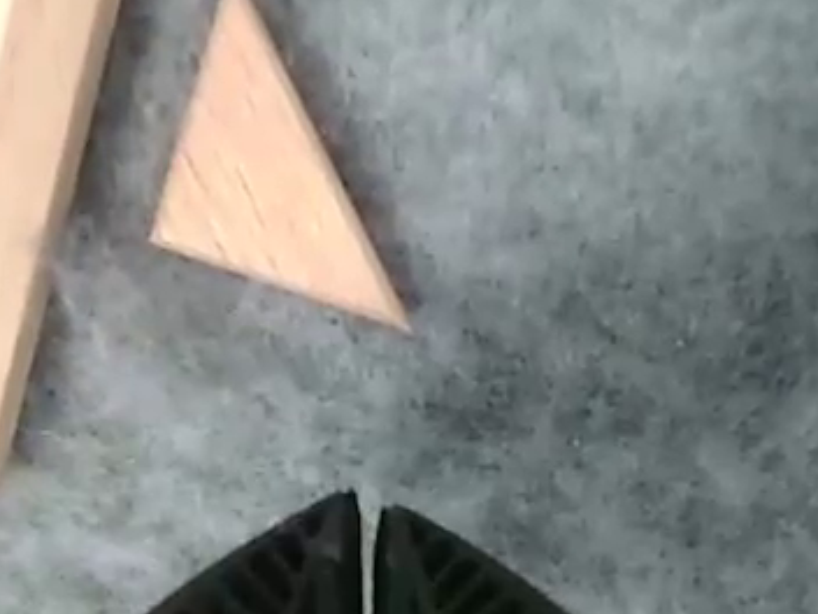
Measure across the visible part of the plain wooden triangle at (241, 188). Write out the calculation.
Physical size ≈ 2.4 cm
Endpoints: (151, 233), (324, 148)
Apparent size = √((324 - 151)² + (233 - 148)²) = 193 px
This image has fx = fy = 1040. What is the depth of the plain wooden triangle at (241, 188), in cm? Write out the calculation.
Distance = focal length × physical size / apparent size = 1040 × 2.4 / 193 = 12.9 cm
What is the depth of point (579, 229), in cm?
13.9
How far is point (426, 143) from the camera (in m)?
0.136
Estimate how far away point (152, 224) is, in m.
0.137
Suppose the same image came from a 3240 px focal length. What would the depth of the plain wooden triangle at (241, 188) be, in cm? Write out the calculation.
Distance = focal length × physical size / apparent size = 3240 × 2.4 / 193 = 40.3 cm
